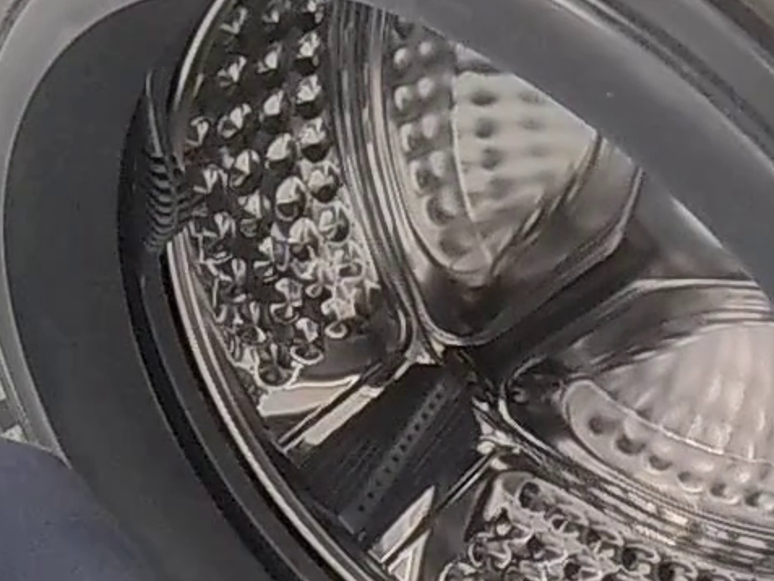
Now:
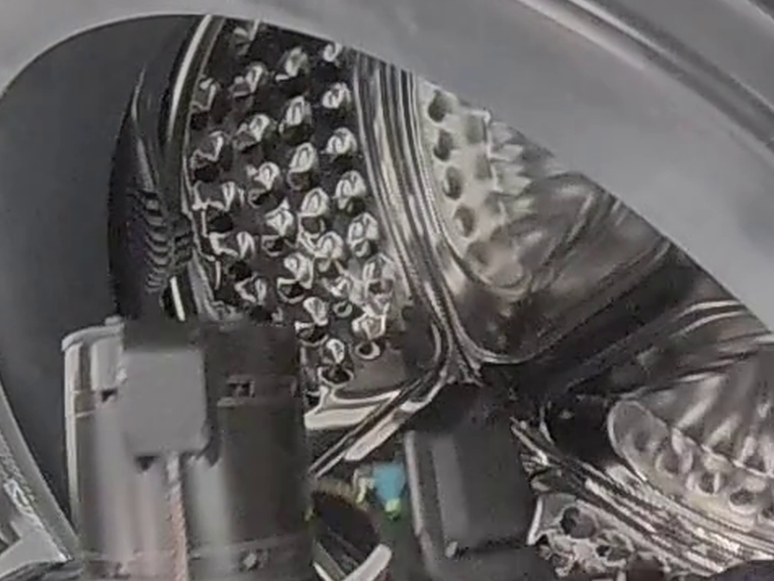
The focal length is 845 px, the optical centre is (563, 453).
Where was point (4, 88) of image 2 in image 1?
[62, 49]
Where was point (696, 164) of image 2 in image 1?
[641, 101]
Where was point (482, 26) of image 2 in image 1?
[488, 2]
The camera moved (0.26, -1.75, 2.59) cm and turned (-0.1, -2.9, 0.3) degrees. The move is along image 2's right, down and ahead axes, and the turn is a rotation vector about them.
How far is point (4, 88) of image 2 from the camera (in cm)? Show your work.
Match in image 1: (62, 49)
Lens distortion: too large to triangulate
Depth by eye ≈ 11.9 cm
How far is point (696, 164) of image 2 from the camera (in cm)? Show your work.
Match in image 1: (641, 101)
Lens distortion: too large to triangulate
Depth by eye ≈ 6.9 cm
